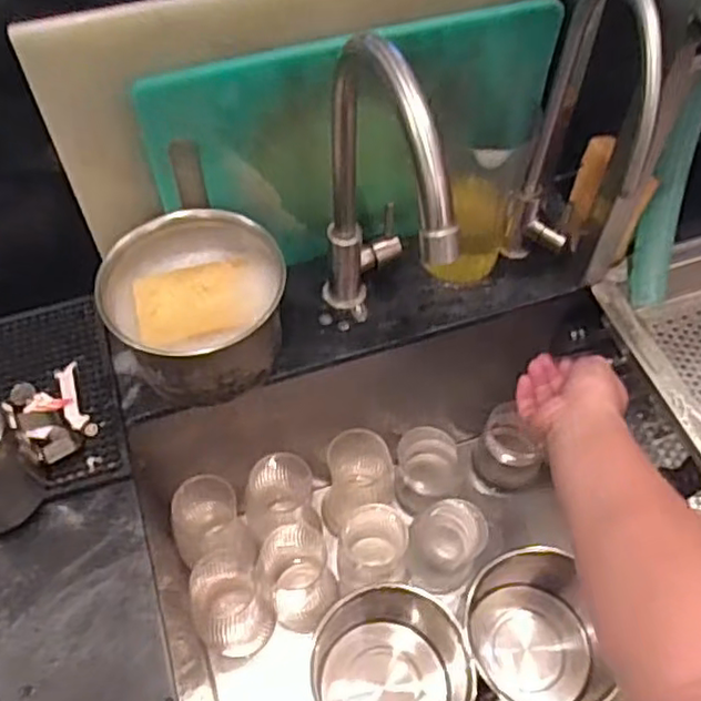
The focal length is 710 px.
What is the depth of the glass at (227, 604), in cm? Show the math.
Opposite edges: (229, 551), (229, 659)
True size ≈ 11.4 cm
Size in the image = 659 - 551 = 108 px
Distance from the camera = focal length · true size / size in the image = 710 · 11.4 / 108 = 74.9 cm
